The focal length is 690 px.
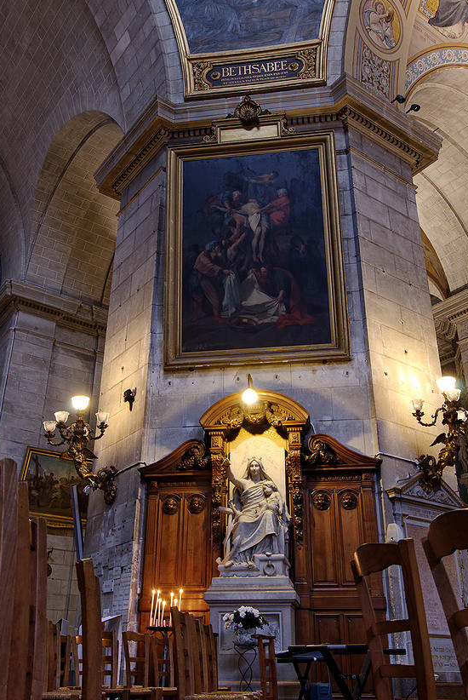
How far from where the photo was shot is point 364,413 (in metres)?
8.88

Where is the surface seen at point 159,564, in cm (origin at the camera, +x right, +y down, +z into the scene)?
(-93, 266, 866)

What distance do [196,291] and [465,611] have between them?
8.17m

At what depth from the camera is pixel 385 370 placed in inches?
365

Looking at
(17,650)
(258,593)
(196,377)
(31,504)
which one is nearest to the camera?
(17,650)

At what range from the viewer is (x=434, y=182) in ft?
52.7

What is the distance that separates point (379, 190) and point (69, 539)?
9.27 meters

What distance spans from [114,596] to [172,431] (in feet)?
7.18

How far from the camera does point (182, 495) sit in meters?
8.94

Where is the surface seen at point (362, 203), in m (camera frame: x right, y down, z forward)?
(1.92, -2.20, 10.35)

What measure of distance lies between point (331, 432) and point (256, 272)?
2.73 metres

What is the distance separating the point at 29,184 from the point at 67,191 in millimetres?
888

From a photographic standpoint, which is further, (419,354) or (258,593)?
(419,354)

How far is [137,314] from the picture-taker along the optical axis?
10.5 m

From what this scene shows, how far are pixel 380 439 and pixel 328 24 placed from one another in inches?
276

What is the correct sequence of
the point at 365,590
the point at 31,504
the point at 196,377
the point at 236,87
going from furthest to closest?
the point at 31,504 → the point at 236,87 → the point at 196,377 → the point at 365,590

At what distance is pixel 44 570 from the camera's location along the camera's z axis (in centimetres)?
251

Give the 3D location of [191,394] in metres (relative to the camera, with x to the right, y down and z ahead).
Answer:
(-0.59, 0.61, 9.52)

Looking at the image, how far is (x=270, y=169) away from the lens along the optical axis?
10748 millimetres

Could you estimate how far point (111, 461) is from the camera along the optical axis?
9918 millimetres

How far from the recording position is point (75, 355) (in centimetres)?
1582

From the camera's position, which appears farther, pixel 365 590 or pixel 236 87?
pixel 236 87

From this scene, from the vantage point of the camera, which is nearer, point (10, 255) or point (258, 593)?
point (258, 593)
